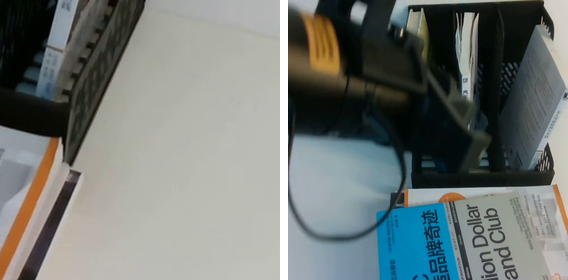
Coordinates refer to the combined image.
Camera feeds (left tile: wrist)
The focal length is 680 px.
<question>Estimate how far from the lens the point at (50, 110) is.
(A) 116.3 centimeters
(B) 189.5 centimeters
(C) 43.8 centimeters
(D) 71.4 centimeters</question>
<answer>C</answer>
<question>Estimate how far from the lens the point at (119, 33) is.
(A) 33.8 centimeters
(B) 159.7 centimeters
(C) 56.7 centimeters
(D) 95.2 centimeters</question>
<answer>C</answer>
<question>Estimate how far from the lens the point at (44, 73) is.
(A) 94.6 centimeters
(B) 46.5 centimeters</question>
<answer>B</answer>
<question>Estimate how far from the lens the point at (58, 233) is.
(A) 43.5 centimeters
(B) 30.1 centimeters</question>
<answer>A</answer>
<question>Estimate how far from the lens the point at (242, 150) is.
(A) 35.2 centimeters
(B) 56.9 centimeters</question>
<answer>B</answer>
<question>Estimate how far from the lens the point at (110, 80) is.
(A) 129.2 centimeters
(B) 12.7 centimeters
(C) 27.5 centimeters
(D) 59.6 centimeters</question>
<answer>D</answer>
